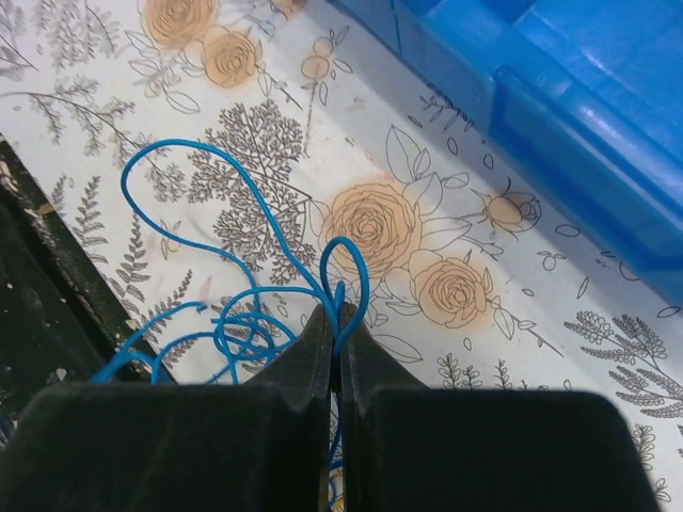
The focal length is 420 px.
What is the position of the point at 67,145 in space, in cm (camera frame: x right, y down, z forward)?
(-14.0, -5.9, 21.1)

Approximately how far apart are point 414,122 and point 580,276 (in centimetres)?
8.8

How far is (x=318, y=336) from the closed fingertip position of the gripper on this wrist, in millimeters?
42

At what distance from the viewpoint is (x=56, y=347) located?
205mm

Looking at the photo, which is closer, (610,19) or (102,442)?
(102,442)

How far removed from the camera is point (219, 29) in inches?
7.83

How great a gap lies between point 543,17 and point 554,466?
0.606 ft

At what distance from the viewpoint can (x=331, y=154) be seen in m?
0.180

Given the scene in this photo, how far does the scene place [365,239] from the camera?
17.3 centimetres

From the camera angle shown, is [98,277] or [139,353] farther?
[98,277]

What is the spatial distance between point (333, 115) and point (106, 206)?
0.118m

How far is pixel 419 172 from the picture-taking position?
0.171 m

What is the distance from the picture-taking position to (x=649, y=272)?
121mm

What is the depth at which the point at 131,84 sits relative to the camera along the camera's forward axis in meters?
0.206

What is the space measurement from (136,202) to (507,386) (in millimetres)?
182

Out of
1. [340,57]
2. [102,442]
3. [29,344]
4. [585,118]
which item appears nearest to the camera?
[102,442]

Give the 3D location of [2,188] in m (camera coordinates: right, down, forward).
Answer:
(-0.191, -0.041, 0.233)

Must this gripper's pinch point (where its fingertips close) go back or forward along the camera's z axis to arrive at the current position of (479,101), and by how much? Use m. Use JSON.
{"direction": "back", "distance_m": 0.021}

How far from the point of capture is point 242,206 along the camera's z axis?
0.611 ft

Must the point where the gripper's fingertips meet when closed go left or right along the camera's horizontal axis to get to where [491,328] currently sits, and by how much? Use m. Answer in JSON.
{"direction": "right", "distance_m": 0.058}

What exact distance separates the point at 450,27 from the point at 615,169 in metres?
0.059

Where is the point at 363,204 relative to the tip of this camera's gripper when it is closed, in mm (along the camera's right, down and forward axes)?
(10, -43, 25)

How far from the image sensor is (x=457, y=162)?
0.168 m

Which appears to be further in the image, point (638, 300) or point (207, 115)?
point (207, 115)

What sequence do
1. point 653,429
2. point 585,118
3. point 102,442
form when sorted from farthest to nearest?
point 653,429
point 585,118
point 102,442

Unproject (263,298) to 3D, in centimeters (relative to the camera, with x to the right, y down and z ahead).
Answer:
(-3.4, 1.6, 17.9)

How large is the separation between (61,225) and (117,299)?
67 millimetres
